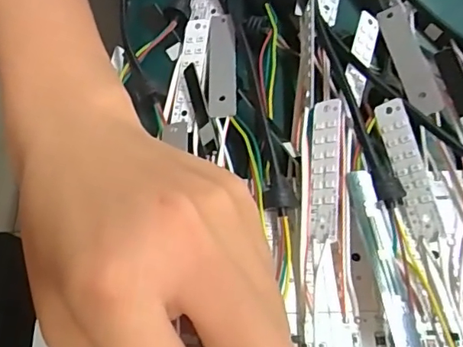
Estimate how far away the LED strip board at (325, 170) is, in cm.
20.3
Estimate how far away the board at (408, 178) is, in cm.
20.5
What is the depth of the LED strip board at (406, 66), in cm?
23.0
